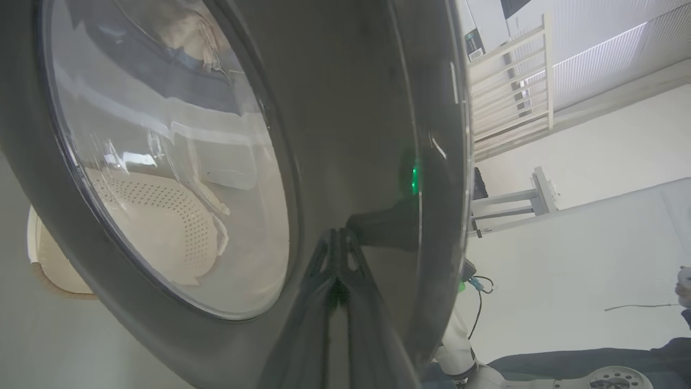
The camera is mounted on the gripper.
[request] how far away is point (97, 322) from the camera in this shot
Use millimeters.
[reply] 451
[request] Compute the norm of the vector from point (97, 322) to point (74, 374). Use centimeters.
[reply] 8.4
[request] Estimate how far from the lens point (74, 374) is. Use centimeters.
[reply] 40.0
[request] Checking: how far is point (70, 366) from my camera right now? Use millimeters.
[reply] 401
